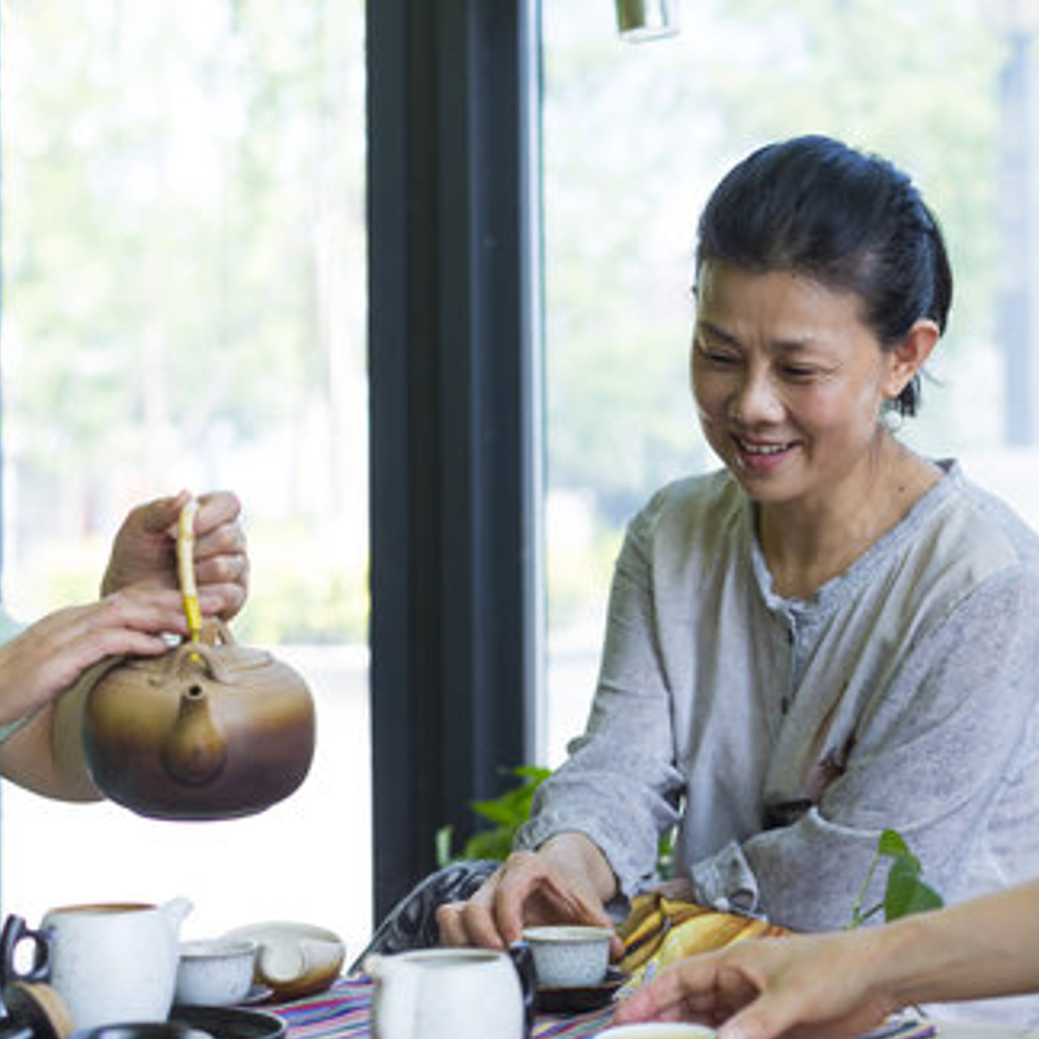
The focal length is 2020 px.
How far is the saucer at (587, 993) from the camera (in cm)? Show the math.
Endpoints: (533, 1002), (625, 982)
Physical size: about 8.3 cm
Size in the image = sqrt((625 - 533)^2 + (1002 - 982)^2) = 94 px
Distance = focal length * physical size / size in the image = 2020 * 8.3 / 94 = 178.4 cm
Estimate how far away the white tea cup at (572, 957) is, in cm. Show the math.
Endpoints: (520, 940), (612, 940)
Physical size: about 8.1 cm
Size in the image = 612 - 520 = 92 px
Distance = focal length * physical size / size in the image = 2020 * 8.1 / 92 = 177.8 cm
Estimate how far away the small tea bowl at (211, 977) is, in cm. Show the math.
Endpoints: (176, 973), (255, 973)
Physical size: about 6.7 cm
Size in the image = 255 - 176 = 79 px
Distance = focal length * physical size / size in the image = 2020 * 6.7 / 79 = 171.3 cm
